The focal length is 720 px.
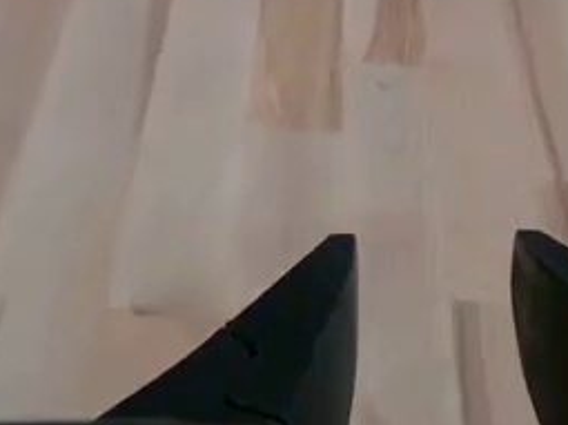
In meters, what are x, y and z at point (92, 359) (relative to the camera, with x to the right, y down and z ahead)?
(-0.064, 0.050, 0.265)

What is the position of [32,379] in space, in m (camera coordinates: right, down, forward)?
(-0.083, 0.055, 0.260)

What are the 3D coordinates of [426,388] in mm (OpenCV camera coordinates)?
(53, 64, 266)

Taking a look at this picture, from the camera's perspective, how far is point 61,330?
0.270 metres

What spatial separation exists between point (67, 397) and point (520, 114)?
0.233m

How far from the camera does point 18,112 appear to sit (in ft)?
1.056

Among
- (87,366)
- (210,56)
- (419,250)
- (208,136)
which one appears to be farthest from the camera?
(210,56)

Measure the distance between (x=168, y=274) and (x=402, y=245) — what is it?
0.306 feet

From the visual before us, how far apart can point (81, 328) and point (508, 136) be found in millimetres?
204

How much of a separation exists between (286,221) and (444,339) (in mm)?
79

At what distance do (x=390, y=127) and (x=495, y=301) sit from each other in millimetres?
95

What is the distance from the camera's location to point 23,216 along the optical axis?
0.294 meters

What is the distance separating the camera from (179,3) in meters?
0.367

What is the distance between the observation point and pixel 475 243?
302 mm

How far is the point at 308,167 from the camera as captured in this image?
31.7 centimetres

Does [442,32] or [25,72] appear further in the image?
[442,32]

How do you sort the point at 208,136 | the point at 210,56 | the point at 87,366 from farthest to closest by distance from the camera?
the point at 210,56
the point at 208,136
the point at 87,366

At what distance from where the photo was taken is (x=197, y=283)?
283 millimetres

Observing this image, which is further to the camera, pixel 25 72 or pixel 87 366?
pixel 25 72

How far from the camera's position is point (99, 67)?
0.339 metres

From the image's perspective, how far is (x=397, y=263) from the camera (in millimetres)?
294

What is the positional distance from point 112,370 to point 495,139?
194 millimetres

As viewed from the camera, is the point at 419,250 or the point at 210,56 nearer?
the point at 419,250
